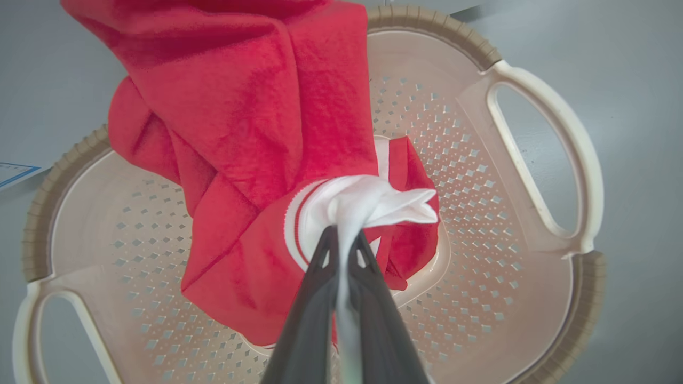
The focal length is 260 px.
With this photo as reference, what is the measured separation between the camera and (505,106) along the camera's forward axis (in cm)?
30.5

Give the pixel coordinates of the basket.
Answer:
[480, 213]

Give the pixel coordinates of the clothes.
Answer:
(240, 133)
